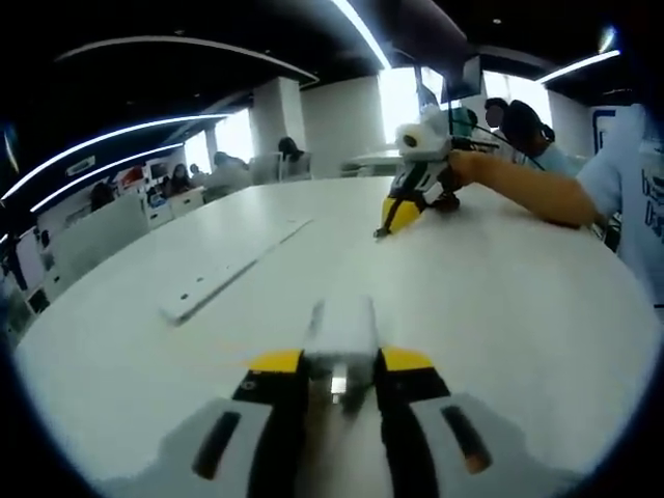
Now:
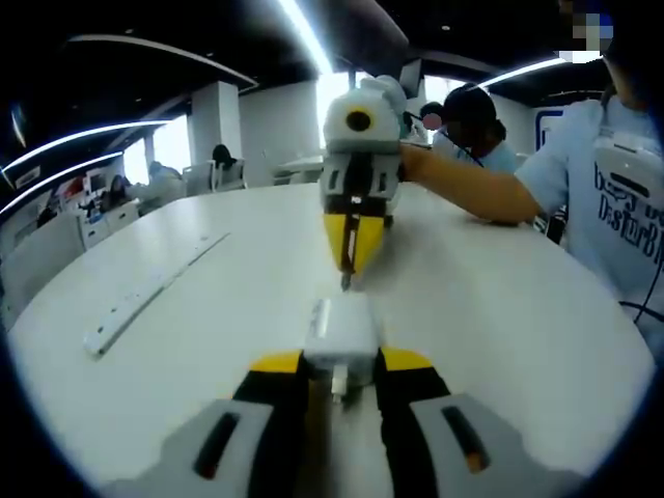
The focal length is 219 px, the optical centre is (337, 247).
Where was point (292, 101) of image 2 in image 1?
[355, 95]
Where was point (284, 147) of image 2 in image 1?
[351, 141]
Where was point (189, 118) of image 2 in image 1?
[251, 112]
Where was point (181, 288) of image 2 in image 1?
[275, 262]
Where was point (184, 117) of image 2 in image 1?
[246, 111]
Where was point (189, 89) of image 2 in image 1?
[250, 85]
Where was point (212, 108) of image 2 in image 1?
[274, 102]
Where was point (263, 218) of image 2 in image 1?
[346, 206]
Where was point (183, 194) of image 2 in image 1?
[249, 183]
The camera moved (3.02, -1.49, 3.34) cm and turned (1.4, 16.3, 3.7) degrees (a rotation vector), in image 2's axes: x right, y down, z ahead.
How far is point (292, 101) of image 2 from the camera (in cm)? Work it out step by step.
Match in image 1: (355, 95)
Lens distortion: too large to triangulate
Depth by eye ~ 372.7 cm
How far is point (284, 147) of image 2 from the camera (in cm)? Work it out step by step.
Match in image 1: (351, 141)
Lens distortion: too large to triangulate
Depth by eye ~ 411.0 cm
